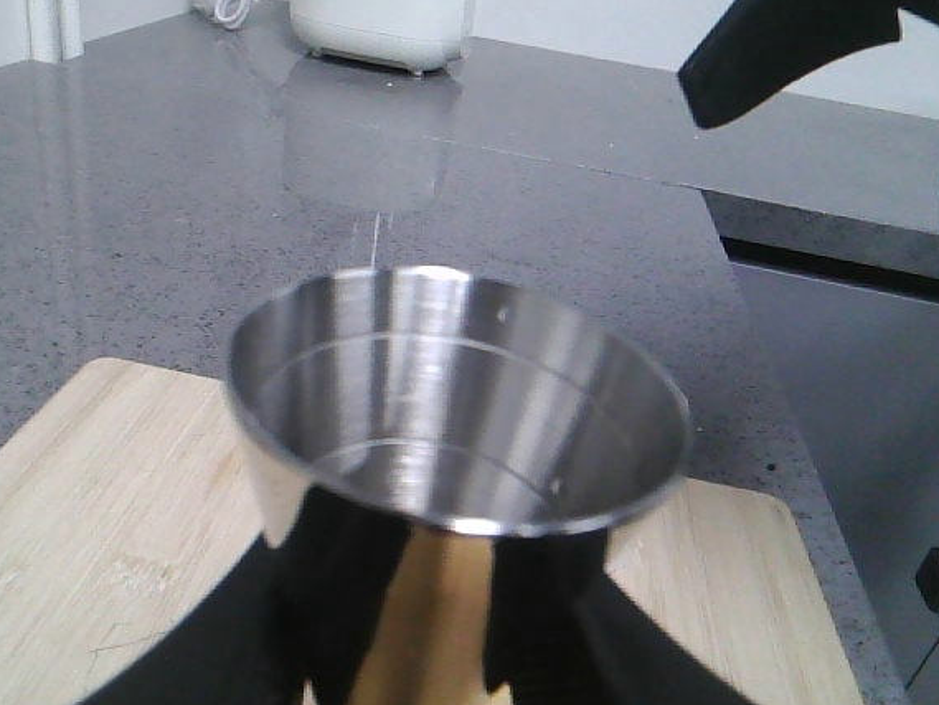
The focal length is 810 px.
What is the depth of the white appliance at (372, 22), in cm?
92.8
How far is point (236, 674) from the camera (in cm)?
8.0
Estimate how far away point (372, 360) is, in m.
0.108
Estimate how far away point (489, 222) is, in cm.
57.7
